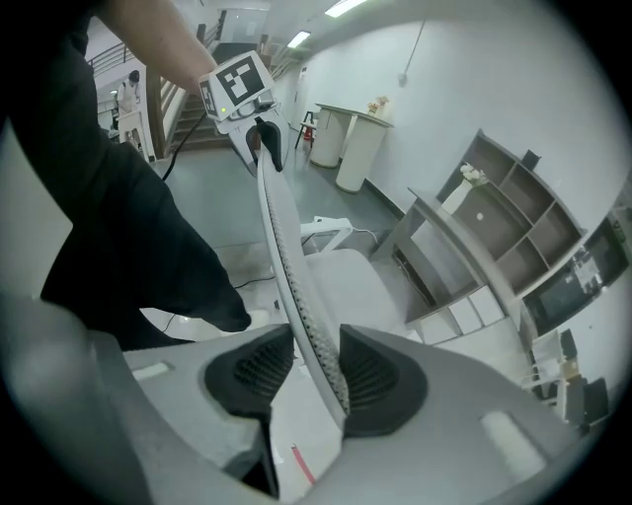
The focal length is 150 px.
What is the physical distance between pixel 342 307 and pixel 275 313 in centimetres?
46.4

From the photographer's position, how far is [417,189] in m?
0.856

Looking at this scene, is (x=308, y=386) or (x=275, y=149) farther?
(x=308, y=386)

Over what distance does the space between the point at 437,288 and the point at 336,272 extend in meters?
0.888

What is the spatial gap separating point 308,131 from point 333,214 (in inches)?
108.04

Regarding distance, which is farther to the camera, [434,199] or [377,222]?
[377,222]

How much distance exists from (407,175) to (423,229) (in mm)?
567

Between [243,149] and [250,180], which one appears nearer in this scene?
[243,149]

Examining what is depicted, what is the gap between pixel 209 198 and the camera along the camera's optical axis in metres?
1.013

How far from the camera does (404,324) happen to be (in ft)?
3.266

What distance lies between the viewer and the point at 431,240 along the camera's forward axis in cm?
106.6

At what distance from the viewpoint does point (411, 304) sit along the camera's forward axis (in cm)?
112.9

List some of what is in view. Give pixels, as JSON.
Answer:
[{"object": "desk", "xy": [464, 248]}, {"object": "backrest", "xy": [281, 237]}]

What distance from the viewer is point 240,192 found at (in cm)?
113.0

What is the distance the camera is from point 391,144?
50.73 inches

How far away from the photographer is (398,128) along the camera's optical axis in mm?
1152

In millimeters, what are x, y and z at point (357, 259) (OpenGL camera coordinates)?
(222, -44, -779)

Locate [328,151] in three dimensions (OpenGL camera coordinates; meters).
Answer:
(0.153, 1.301, -1.712)
